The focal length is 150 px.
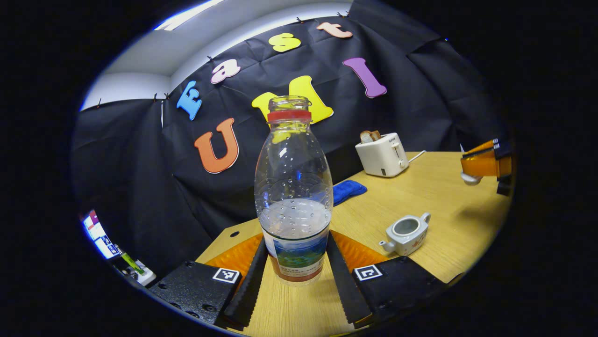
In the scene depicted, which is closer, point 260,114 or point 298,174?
point 298,174

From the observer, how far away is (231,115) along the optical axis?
69.1 cm

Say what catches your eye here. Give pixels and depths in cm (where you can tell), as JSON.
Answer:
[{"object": "blue cloth", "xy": [348, 190], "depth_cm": 51.3}, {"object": "teapot", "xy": [405, 232]}, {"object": "toaster", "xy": [382, 153], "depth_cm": 46.2}, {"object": "bare desk", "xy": [439, 187]}]

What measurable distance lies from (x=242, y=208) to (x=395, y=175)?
74.3cm

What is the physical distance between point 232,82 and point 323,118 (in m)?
0.589

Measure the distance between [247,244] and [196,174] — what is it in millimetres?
810

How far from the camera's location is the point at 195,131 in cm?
72.1

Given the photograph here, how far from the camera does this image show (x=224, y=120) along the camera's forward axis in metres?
0.697

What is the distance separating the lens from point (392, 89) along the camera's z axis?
1.855ft

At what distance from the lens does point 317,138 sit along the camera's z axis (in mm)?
661

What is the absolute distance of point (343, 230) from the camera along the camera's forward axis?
34.3 centimetres

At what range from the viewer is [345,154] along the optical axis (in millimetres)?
675

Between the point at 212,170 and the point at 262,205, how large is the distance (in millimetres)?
750

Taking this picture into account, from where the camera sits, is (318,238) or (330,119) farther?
(330,119)

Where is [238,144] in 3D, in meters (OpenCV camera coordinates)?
(-0.294, -0.155, 0.695)

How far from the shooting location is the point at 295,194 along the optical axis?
0.094 metres

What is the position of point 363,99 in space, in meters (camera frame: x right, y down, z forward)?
(0.339, -0.422, 0.640)

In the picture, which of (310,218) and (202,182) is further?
(202,182)
